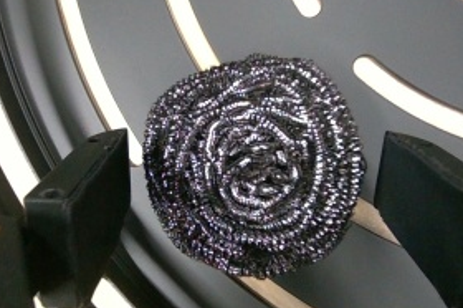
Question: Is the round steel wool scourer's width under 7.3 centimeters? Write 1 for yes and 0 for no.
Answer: 1

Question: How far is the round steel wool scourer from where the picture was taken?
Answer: approx. 9.9 centimeters

